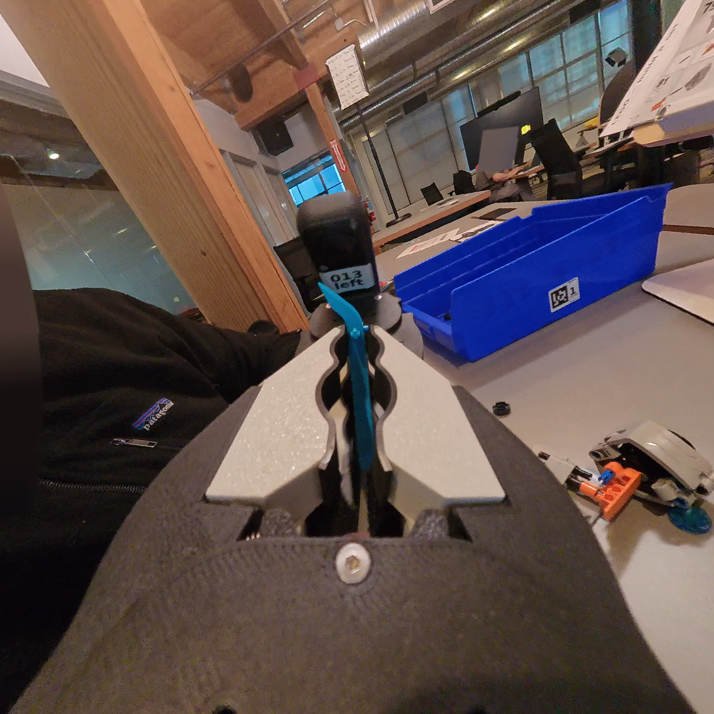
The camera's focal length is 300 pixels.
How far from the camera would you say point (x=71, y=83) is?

545 millimetres

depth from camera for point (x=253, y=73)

4164 millimetres

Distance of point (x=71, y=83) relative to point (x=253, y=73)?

5076 millimetres

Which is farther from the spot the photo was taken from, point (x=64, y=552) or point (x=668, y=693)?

point (x=64, y=552)

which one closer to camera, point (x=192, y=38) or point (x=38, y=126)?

point (x=38, y=126)

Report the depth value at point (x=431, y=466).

70 millimetres

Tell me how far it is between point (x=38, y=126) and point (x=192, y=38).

2107 millimetres

